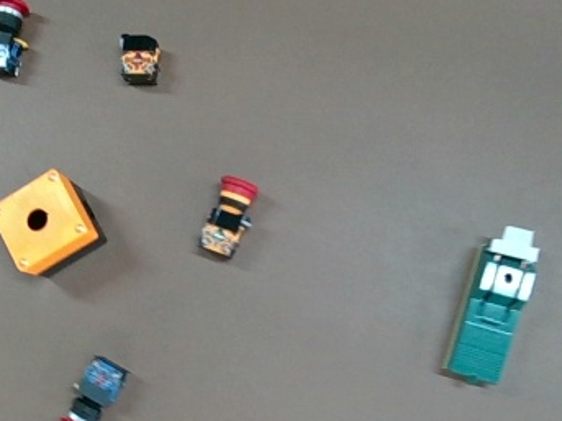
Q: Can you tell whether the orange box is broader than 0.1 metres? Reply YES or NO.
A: NO
